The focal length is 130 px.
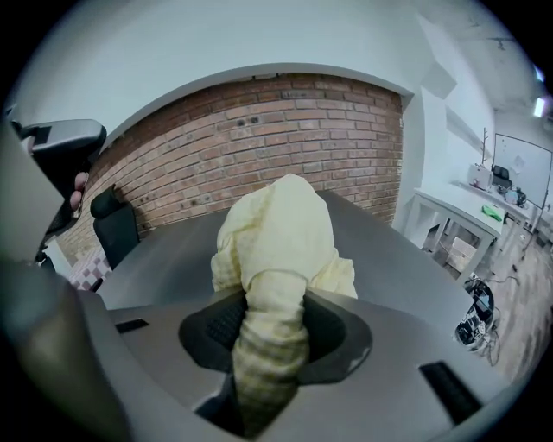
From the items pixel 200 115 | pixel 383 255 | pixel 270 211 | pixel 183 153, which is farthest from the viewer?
pixel 183 153

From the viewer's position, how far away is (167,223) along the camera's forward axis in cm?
71.6

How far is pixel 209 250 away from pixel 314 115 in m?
0.785

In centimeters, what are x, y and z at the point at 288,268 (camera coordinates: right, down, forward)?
(0.8, 3.3, 9.3)

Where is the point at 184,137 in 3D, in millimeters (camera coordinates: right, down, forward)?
(-476, -443, 522)

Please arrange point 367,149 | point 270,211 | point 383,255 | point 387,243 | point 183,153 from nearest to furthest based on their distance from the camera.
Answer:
point 270,211, point 383,255, point 387,243, point 183,153, point 367,149

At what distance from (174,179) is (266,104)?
24.91 inches

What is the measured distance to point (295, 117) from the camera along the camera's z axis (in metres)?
0.551

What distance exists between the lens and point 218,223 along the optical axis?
0.584 meters

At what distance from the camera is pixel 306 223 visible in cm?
10.6

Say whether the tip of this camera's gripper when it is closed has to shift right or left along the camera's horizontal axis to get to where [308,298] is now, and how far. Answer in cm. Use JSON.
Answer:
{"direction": "right", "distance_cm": 2.9}

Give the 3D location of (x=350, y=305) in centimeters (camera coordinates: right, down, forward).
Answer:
(4.5, 5.0, 6.6)

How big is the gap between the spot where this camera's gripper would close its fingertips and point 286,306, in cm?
2.8

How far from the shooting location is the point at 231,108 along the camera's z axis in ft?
1.624

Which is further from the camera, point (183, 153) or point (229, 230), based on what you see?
point (183, 153)

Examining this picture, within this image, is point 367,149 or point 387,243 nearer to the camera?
point 387,243

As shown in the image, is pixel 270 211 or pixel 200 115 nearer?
pixel 270 211

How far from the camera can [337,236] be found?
0.363m

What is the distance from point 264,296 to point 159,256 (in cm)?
56.3

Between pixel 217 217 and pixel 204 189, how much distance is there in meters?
0.188

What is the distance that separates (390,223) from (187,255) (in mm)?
1419

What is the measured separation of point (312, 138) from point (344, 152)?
0.690 ft

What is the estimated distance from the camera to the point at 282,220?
10.2 centimetres

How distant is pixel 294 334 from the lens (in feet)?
0.256

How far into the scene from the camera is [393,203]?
0.855 meters

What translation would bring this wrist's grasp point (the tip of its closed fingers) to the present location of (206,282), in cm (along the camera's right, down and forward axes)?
(-16.6, 9.4, 18.0)

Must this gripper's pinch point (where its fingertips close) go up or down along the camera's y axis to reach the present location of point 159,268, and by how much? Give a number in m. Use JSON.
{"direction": "down", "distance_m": 0.103}
